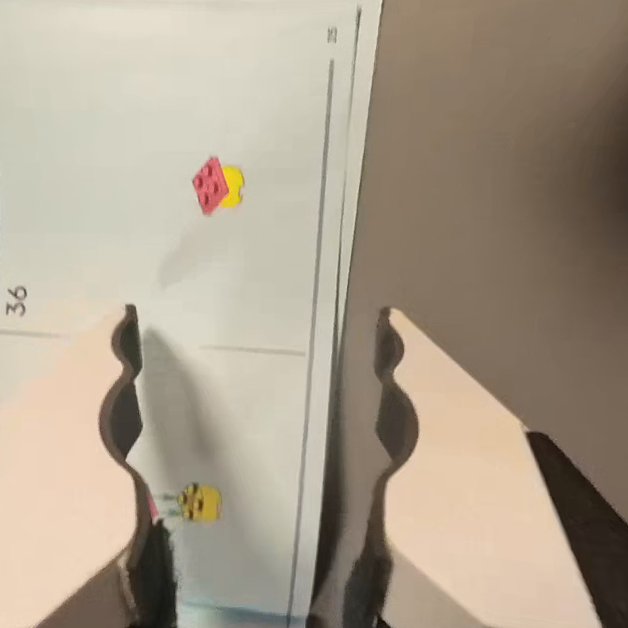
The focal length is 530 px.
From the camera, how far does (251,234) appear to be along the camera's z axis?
158 mm

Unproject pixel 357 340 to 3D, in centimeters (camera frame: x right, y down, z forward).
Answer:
(1.2, 0.9, 16.3)

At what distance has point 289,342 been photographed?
0.161m

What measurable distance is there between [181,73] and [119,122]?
0.023 meters

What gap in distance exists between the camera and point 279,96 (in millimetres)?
155

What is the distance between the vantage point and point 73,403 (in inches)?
3.61

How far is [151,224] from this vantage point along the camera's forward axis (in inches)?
6.20

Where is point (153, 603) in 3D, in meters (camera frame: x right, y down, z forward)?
(-0.054, 0.095, 0.159)

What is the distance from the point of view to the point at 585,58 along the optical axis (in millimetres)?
155

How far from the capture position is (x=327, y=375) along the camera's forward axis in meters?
0.162

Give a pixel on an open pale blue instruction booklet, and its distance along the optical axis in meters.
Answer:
(113, 110), 0.154 meters

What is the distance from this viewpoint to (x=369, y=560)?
0.547 ft
